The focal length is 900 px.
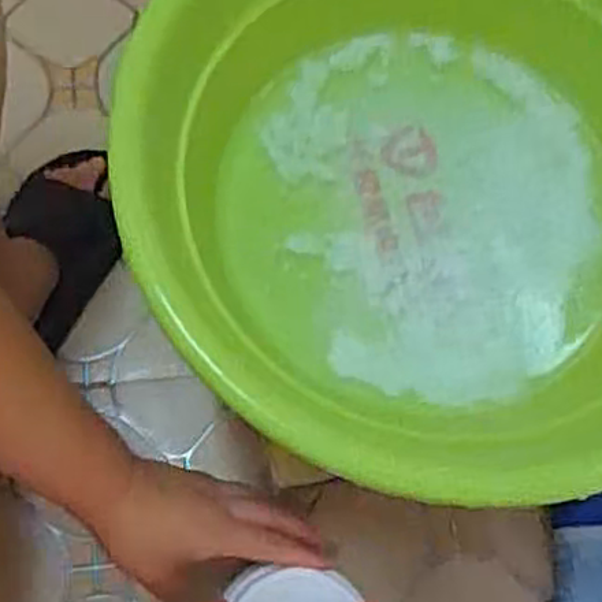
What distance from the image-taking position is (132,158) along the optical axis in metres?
0.473

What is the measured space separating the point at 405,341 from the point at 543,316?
8.3cm

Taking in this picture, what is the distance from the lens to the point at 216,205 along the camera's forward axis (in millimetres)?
560

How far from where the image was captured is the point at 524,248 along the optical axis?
0.545m

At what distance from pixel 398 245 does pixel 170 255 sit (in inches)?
6.15

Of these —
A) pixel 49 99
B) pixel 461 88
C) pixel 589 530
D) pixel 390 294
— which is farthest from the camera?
pixel 49 99

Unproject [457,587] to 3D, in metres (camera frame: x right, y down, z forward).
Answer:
(0.122, 0.223, 0.730)

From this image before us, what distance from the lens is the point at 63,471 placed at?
49.5 centimetres

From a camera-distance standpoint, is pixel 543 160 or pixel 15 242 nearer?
pixel 543 160

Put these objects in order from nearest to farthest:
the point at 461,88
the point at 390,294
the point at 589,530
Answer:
the point at 390,294, the point at 461,88, the point at 589,530

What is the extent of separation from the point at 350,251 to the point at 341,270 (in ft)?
0.042

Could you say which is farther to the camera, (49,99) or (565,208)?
(49,99)

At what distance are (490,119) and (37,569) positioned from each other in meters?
0.489

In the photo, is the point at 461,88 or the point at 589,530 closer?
the point at 461,88

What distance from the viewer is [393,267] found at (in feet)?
1.770

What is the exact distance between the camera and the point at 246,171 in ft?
1.825

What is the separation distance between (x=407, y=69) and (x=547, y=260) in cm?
15.2

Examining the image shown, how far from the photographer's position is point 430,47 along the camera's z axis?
1.904 ft

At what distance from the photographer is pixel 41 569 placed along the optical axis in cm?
72.2

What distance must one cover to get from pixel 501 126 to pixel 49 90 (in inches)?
19.16

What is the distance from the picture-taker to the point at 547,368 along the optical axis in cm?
52.9

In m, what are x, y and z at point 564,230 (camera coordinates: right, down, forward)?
(0.157, -0.043, 0.547)

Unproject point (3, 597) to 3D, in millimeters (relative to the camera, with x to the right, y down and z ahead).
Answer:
(-236, 234, 715)
